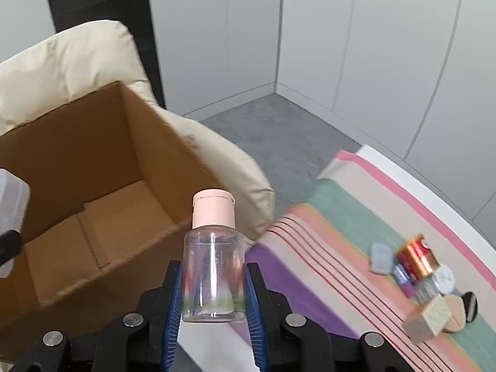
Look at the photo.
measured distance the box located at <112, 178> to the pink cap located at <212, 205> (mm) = 392
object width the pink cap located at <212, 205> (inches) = 0.7
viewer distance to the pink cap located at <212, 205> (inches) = 4.9
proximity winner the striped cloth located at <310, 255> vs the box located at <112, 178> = striped cloth
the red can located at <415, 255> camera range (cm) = 29.3
